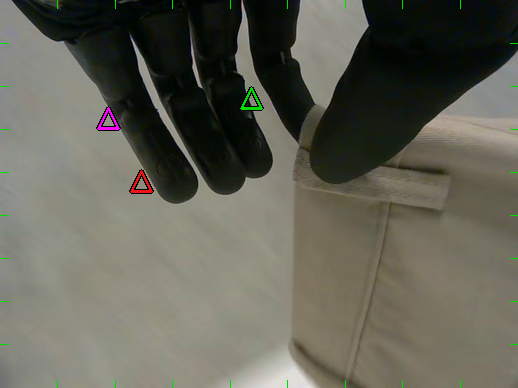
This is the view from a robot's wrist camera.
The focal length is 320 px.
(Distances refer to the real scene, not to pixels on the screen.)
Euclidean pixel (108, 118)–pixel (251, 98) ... 24.8 centimeters.
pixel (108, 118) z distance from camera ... 53.5 centimeters.
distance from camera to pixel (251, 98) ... 57.5 centimeters.
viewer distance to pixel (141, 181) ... 53.8 centimeters.
